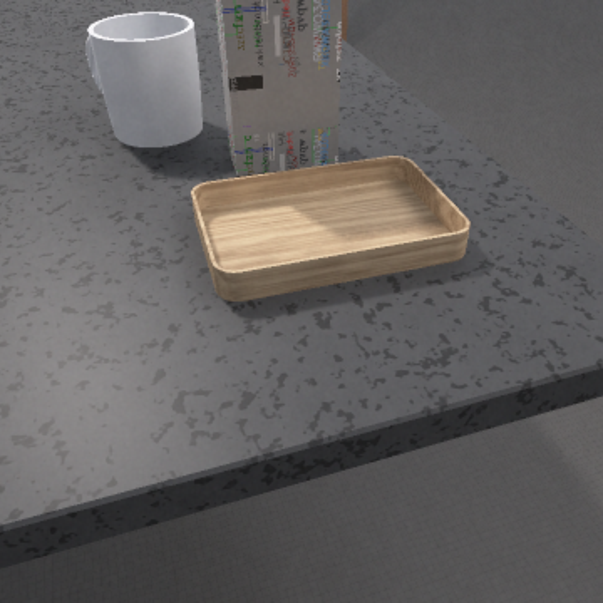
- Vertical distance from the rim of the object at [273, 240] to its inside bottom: 0.020 m
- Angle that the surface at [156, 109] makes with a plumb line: 3 deg
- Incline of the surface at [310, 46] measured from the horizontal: 90 deg
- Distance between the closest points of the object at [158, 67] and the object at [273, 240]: 0.119 m
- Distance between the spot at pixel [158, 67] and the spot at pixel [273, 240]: 0.196 m
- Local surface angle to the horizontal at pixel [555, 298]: 0 deg
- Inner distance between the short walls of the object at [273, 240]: 0.167 m
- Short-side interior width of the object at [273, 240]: 0.113 m
